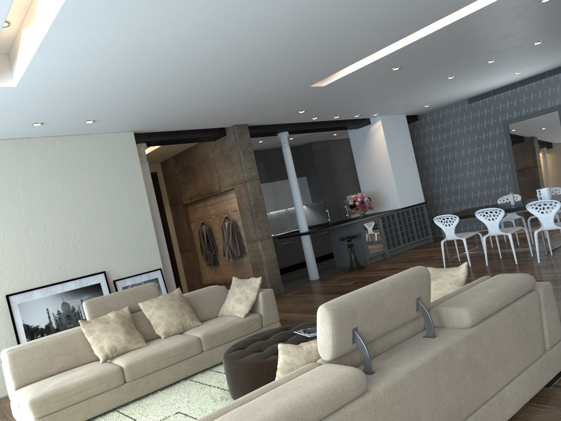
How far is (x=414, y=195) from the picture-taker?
35.9 ft

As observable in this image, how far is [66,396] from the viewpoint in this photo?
13.0 feet

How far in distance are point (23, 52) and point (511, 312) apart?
13.3 ft

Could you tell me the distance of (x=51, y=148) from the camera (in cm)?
627

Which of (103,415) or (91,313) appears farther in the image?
(91,313)

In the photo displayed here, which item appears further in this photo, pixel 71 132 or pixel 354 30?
pixel 71 132

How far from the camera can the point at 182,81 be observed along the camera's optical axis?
5224 millimetres

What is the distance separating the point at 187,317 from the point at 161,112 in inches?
107

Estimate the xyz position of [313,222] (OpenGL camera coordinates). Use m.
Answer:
(0.85, -0.31, -12.74)

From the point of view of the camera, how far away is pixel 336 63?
582 centimetres

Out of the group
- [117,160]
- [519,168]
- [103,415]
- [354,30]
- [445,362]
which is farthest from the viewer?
[519,168]

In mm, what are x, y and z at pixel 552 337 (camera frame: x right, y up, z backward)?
(1683, -788, -3007)

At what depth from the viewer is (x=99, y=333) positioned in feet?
15.2

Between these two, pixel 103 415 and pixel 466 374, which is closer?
pixel 466 374

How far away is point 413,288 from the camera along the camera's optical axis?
98.4 inches

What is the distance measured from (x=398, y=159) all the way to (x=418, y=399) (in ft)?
29.7

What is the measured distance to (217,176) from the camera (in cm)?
877

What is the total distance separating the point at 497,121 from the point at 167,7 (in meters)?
8.90

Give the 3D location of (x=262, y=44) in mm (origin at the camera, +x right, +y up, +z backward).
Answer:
(-170, 1586, -4648)

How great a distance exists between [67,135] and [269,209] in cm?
598

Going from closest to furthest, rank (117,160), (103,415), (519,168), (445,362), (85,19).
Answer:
1. (445,362)
2. (85,19)
3. (103,415)
4. (117,160)
5. (519,168)

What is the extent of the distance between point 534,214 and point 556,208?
284mm

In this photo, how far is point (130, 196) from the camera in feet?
22.4
